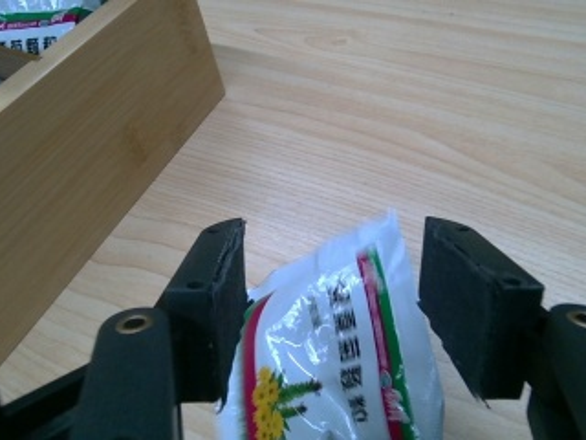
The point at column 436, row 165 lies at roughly 19.0 cm from the camera.
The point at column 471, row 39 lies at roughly 24.1 cm from the camera.
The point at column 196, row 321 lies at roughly 6.9 cm from the camera.
